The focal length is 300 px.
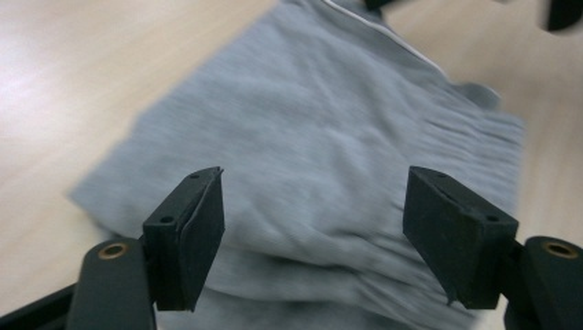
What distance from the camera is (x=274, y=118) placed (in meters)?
0.186

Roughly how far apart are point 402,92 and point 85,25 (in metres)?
0.260

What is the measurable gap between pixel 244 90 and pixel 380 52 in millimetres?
112

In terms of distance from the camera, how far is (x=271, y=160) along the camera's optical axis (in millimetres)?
170

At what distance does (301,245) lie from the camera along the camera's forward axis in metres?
0.133

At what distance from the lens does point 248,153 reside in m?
0.171

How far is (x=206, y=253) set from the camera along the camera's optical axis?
79 mm

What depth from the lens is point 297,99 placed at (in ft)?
0.643

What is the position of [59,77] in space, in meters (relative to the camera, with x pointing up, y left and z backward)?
(0.063, 0.167, -0.213)

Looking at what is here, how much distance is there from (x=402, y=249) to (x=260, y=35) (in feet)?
0.592

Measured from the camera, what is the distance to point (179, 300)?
0.221 feet

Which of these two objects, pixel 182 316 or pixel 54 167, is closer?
pixel 182 316

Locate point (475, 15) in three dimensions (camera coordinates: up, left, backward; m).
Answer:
(0.157, -0.192, -0.310)

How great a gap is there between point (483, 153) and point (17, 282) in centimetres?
27.9

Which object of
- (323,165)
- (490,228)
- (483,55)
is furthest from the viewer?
(483,55)

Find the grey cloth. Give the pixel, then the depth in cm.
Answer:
(323, 138), 18.3 cm

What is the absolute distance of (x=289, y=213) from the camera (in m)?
0.144

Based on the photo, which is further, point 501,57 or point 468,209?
point 501,57
